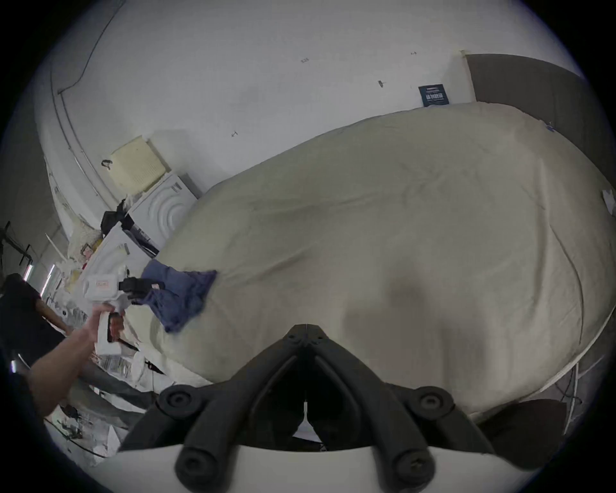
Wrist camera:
### Estimate depth: the point at x=243, y=98.
84.5 centimetres.

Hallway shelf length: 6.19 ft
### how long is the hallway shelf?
6.19 ft

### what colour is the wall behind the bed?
white

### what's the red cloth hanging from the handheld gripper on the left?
The cloth at that gripper is blue, not red.

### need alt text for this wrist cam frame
Wide-angle view over a sheet-covered bed, with a person at the left using a handheld gripper on a piece of fabric.

### How far away from the viewer does the bed sheet at pixel x=400, y=232 sit?
24.1 centimetres.

### What's the spatial distance between the point at x=217, y=248 and the bed sheet at pixel x=400, y=232?
43.9 centimetres.

